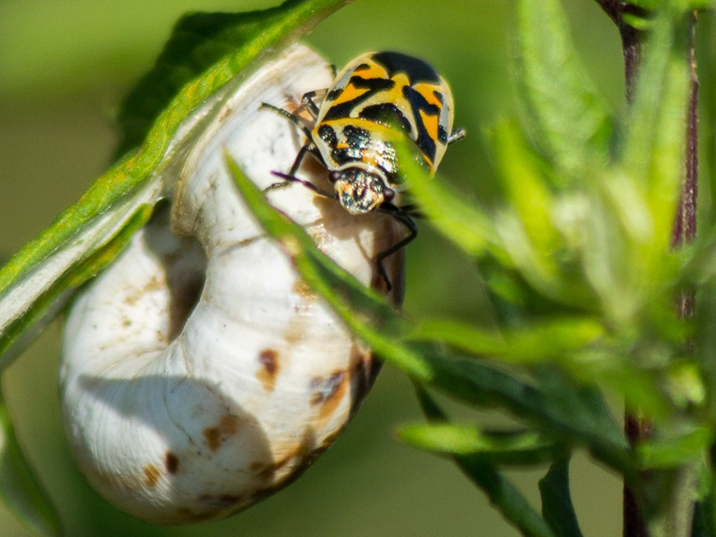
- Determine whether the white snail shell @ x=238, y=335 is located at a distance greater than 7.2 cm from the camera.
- no
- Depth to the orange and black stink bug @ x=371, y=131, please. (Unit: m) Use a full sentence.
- The range from the camera to the orange and black stink bug @ x=371, y=131 is 0.061 m.
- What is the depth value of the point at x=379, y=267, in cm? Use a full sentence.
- From where the picture was taken, the point at x=379, y=267 is about 5.8 cm away.
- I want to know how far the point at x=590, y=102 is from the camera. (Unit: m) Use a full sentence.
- The z-distance from the camera to the point at x=590, y=102 is 0.047 m.
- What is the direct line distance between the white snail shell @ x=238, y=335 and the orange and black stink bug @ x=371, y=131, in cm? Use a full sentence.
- The real-world distance between the white snail shell @ x=238, y=335 and the orange and black stink bug @ x=371, y=131 is approximately 1.1 cm.
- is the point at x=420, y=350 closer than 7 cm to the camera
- yes
